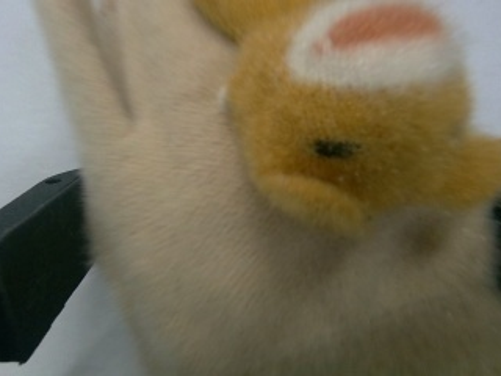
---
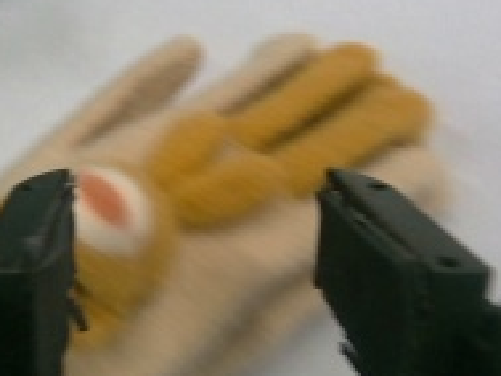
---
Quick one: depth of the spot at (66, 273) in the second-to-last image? It's 7.2 cm away.
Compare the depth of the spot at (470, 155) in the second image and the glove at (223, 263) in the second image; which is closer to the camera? The glove at (223, 263) in the second image, I think.
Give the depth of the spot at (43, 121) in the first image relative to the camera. 12.1 cm.
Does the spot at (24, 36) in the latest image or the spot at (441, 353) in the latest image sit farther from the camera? I think the spot at (24, 36) in the latest image.
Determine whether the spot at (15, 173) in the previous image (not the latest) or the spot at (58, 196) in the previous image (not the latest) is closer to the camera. The spot at (58, 196) in the previous image (not the latest) is nearer.
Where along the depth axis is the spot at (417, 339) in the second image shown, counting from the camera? I'd estimate 7.6 cm.
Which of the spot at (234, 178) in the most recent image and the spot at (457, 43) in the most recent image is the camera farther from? The spot at (457, 43) in the most recent image is the more distant one.
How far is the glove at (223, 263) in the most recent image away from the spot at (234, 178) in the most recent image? Approximately 2.4 cm.
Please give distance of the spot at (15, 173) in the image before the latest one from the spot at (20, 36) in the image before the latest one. Roughly 5.5 cm in a straight line.
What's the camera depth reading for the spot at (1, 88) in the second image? Roughly 23.6 cm.
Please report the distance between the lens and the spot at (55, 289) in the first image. Close to 6.9 cm.
